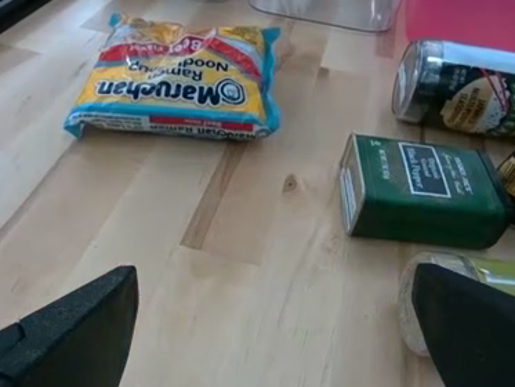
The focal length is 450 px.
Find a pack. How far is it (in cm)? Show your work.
Location: (174, 79)
Edge pixels: (90, 75), (273, 77)
Size in pixels = √((273 - 90)² + (77 - 75)²) = 183 px
True size ≈ 12.4 cm
Depth = focal length × true size / size in pixels = 450 × 12.4 / 183 = 30.5 cm
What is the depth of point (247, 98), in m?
0.287
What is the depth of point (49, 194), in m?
0.256
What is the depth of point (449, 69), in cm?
29.5
